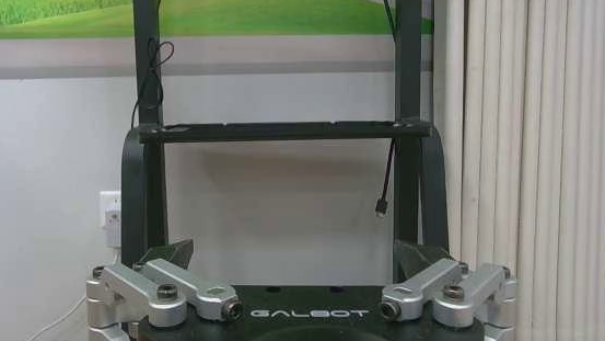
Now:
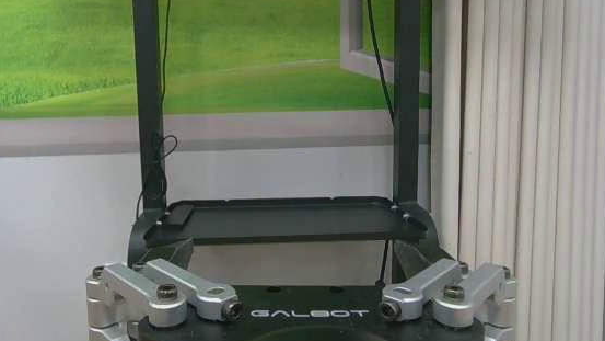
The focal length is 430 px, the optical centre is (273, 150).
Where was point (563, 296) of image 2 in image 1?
[569, 220]
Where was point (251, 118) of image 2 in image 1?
[249, 42]
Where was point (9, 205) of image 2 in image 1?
[2, 130]
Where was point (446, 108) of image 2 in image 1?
[450, 22]
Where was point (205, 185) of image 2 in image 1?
[202, 111]
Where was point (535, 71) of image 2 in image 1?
out of view
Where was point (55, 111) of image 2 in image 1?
[49, 32]
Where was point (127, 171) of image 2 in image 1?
[122, 96]
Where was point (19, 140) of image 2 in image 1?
[12, 62]
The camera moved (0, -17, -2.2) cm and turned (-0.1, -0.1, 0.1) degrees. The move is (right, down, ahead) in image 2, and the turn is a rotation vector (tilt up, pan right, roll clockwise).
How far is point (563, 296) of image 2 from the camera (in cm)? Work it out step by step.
Same point in image 1: (569, 220)
Lens distortion: small
Corrected for the turn = (569, 220) rotated by (0.1, 0.1, -0.1) degrees = (570, 219)
Disparity in y = 219 - 296 = -77 px
Pixels from centre = 219 - 150 = 69 px
Depth = (focal length * move down - pixels from centre * move ahead) / disparity = (430 * (-17) - 69 * (-2.2)) / (-77) = (-7310 - (-151.8)) / (-77) = -7158.2 / (-77) = 93.0 cm
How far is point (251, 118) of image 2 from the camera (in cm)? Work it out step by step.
Same point in image 1: (249, 42)
Lens distortion: small
Corrected for the turn = (249, 42) rotated by (0.1, 0.1, -0.1) degrees = (250, 41)
Disparity in y = 41 - 118 = -77 px
Pixels from centre = 41 - 150 = -109 px
Depth = (focal length * move down - pixels from centre * move ahead) / disparity = (430 * (-17) - (-109) * (-2.2)) / (-77) = (-7310 - 239.8) / (-77) = -7549.8 / (-77) = 98.0 cm
